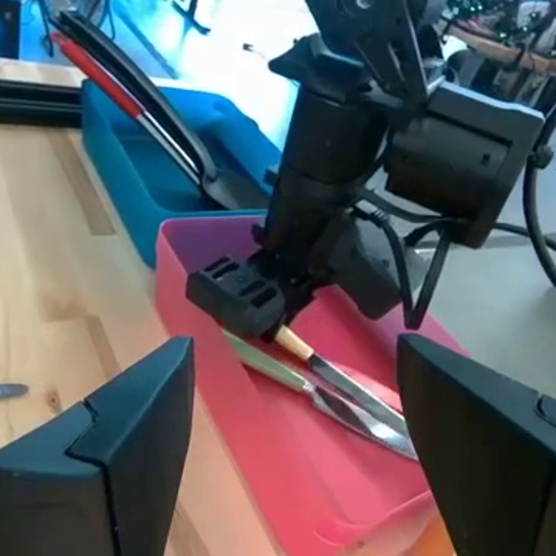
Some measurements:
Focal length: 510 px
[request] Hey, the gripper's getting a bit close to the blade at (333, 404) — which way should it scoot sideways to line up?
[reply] right
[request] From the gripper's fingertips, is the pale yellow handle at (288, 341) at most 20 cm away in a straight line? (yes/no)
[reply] no
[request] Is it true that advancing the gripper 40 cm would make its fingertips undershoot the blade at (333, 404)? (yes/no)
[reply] no
